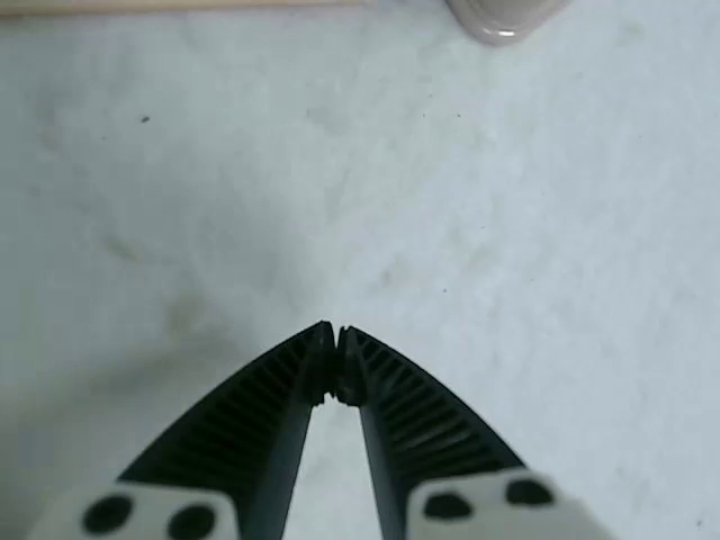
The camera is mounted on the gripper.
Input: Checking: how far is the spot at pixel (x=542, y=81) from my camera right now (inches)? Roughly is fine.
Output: It's 8 inches away.
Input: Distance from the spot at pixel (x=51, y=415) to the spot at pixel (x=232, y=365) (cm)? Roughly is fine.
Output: My estimate is 5 centimeters.
